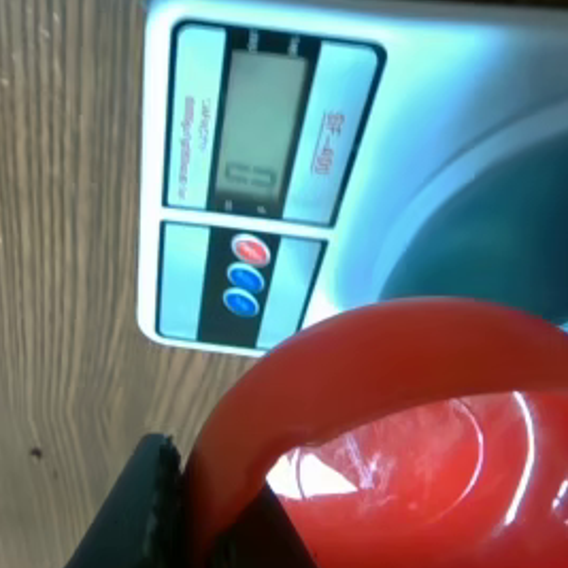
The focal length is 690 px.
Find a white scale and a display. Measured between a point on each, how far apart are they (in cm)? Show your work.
White scale: pixel (337, 107), depth ≈ 19.1 cm
Display: pixel (266, 84), depth ≈ 18.8 cm
Difference across the image ≈ 2.0 cm
Depth difference = 19.1 - 18.8 = 0.3 cm
Distance = √(difference across the image² + depth difference²) = √(2.0² + 0.3²) = 2.0 cm
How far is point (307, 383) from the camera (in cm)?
7.4
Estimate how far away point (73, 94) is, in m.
0.210
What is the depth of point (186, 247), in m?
0.238
